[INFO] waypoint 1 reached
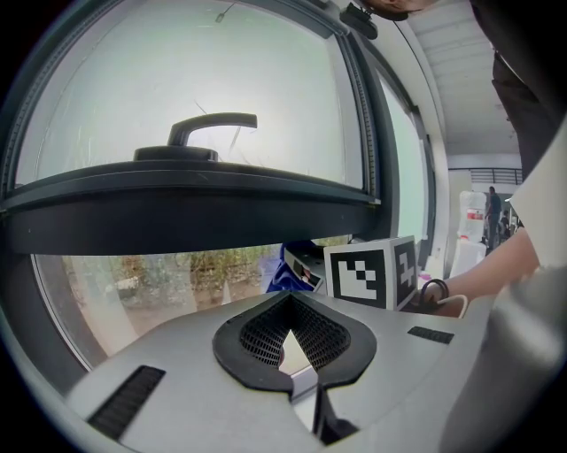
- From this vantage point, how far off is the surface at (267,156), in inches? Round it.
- Roughly 9 inches.
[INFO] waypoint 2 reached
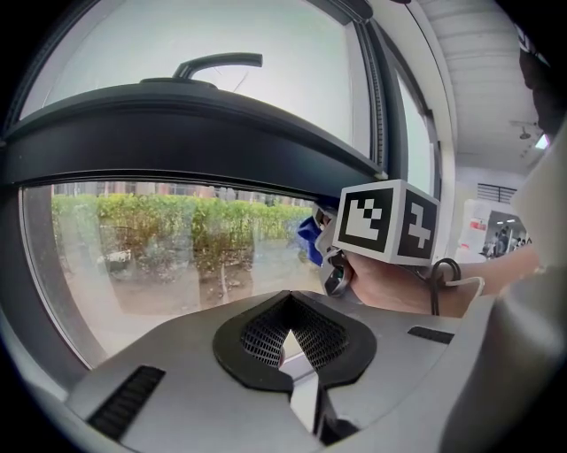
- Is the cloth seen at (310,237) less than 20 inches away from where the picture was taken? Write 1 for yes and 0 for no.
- 1
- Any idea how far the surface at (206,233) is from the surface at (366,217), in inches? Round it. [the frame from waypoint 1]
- Roughly 13 inches.
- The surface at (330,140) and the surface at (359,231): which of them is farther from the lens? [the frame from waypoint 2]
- The surface at (330,140).
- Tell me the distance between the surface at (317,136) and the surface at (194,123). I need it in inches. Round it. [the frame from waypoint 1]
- Roughly 10 inches.
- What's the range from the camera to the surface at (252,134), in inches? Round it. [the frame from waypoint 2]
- Roughly 5 inches.
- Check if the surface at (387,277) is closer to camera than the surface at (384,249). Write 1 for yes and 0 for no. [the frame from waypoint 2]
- 0
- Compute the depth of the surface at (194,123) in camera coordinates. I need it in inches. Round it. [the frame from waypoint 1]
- Roughly 5 inches.
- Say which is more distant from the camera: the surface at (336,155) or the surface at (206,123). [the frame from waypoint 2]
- The surface at (336,155).
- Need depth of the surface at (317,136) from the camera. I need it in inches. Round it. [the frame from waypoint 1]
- Roughly 11 inches.
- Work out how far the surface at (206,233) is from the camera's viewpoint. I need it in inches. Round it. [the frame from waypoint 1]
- Roughly 6 inches.
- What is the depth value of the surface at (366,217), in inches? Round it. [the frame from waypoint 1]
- Roughly 12 inches.
